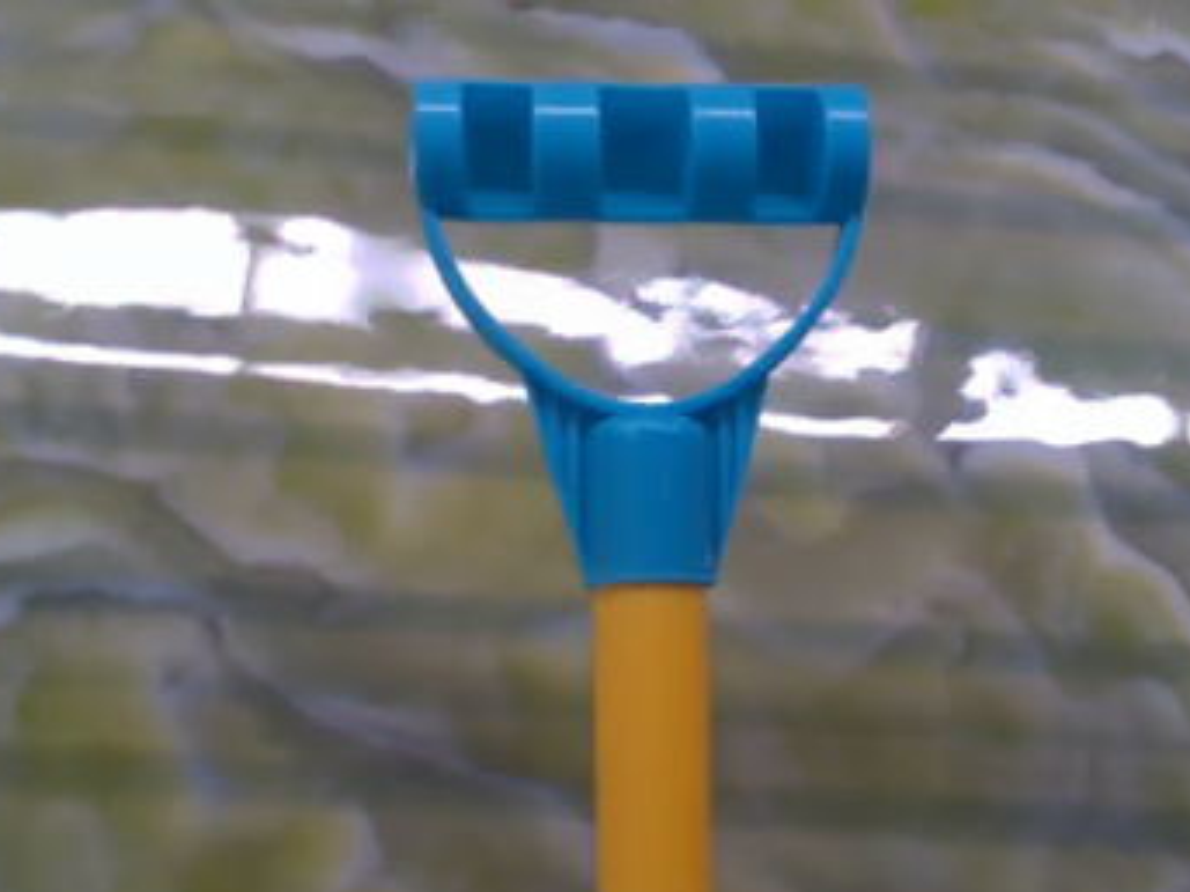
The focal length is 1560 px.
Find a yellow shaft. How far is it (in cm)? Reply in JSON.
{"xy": [653, 626], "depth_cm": 15.9}
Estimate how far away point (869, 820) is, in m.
0.342
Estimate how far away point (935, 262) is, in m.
0.394
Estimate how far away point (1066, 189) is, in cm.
40.6
